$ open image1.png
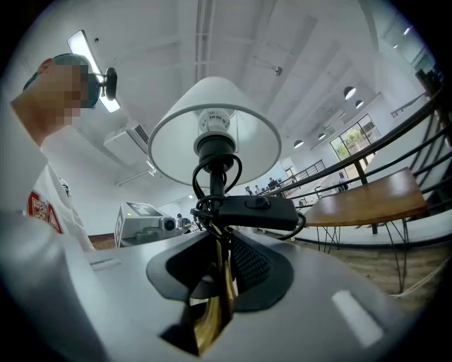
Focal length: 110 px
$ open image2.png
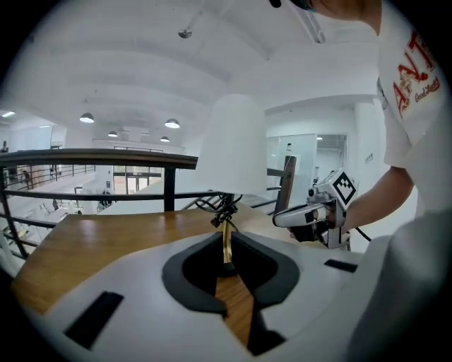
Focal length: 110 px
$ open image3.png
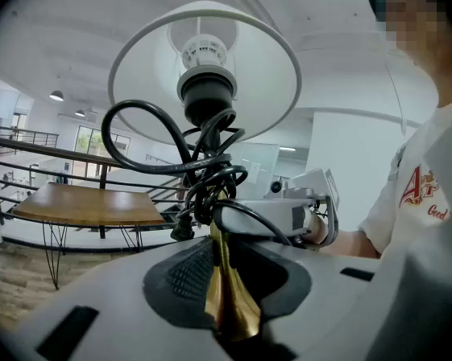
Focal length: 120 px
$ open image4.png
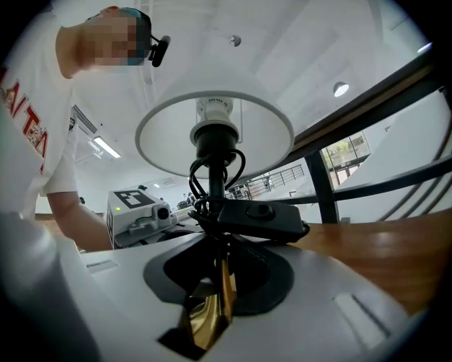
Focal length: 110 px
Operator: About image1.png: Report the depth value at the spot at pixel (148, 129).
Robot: 2.19 meters.
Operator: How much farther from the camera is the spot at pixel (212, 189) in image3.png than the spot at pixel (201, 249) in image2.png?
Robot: 0.03 meters.
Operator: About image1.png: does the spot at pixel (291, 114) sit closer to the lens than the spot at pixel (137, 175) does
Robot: No.
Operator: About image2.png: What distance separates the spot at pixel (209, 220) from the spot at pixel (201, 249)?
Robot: 0.44 meters.
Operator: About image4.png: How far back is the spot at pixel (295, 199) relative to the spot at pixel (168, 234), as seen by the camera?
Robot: 0.28 meters.
